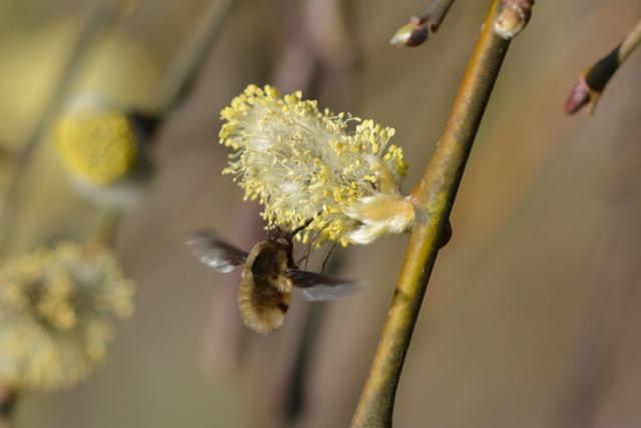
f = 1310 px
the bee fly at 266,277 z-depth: 0.139 m
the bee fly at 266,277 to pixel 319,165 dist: 0.016 m
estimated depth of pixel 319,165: 0.129 m
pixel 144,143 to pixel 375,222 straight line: 0.065 m
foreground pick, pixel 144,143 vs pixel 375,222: Pixel 375,222
